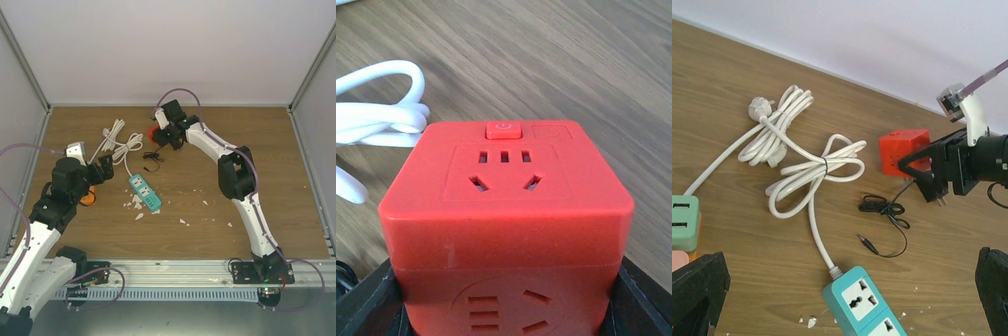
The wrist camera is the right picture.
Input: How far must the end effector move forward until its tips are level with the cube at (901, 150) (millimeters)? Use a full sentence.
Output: Projected onto the approach axis, the distance from the fingertips to the cube at (901, 150) comes to 301 millimeters.
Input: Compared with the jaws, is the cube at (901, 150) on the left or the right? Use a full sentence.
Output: With the gripper as reference, the cube at (901, 150) sits to the right.
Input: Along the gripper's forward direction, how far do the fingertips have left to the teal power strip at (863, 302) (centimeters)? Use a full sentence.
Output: The remaining forward travel before the fingers are even with the teal power strip at (863, 302) is 13.7 centimeters.
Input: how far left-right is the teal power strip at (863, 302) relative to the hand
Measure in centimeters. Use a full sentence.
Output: With respect to the gripper tips, the lateral displacement of the teal power strip at (863, 302) is 1.4 centimeters to the right.
